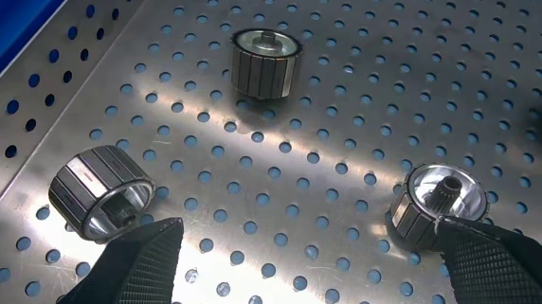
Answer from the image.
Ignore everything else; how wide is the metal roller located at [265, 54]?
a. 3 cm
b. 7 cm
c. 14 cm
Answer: a. 3 cm
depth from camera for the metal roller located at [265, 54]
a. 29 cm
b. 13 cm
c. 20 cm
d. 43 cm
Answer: c. 20 cm
